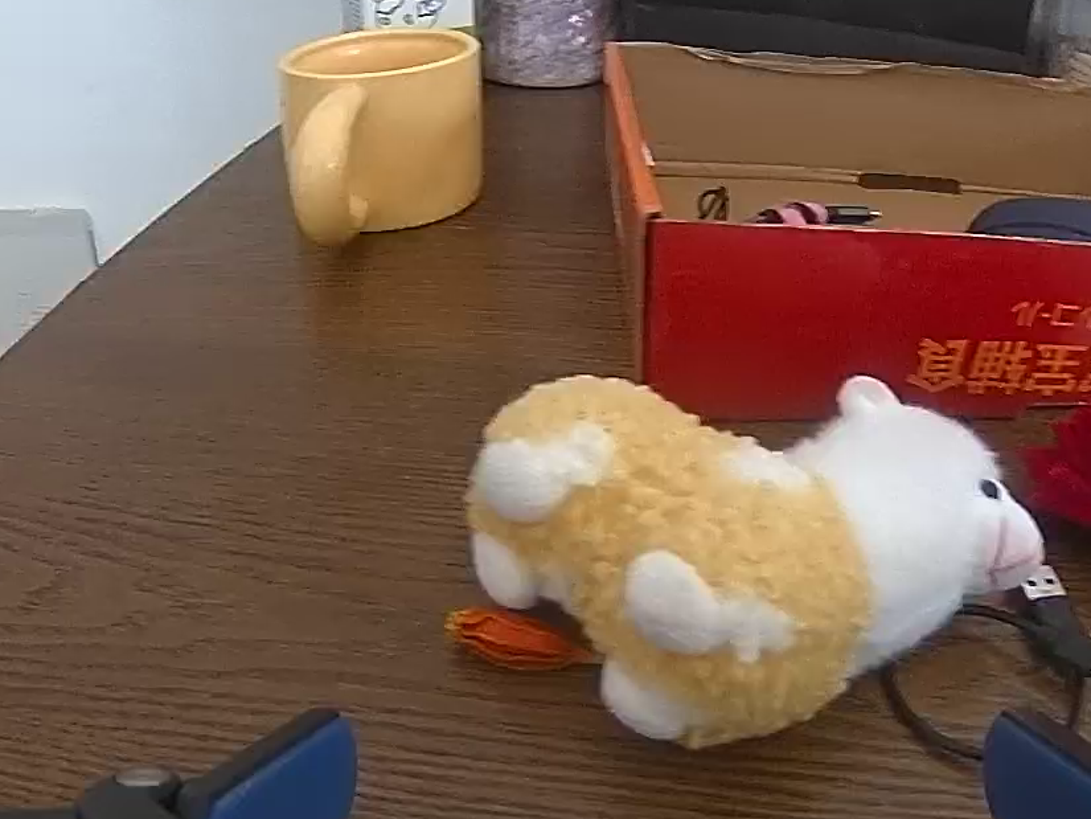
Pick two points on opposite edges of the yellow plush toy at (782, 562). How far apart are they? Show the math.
Actual size ≈ 13.8 cm
Opposite edges: (474, 562), (1040, 562)
Size in the image = 1040 - 474 = 566 px
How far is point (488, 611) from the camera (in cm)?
23.2
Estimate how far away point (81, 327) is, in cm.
35.7
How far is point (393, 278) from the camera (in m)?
0.395
